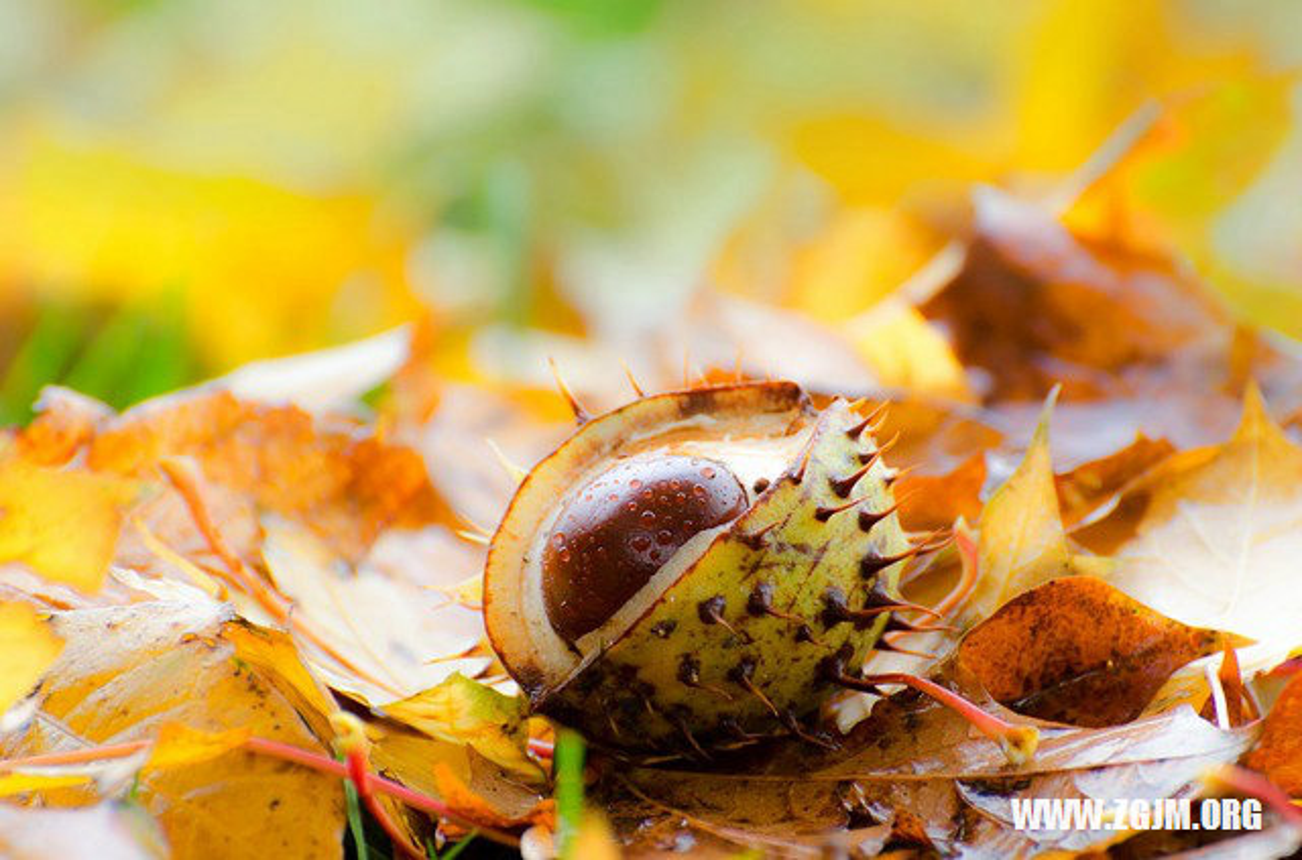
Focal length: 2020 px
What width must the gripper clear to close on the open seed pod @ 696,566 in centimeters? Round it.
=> 5
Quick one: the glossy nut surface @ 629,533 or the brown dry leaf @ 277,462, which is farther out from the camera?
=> brown dry leaf
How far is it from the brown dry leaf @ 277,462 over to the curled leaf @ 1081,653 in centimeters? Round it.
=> 13
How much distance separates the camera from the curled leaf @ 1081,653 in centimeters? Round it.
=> 24
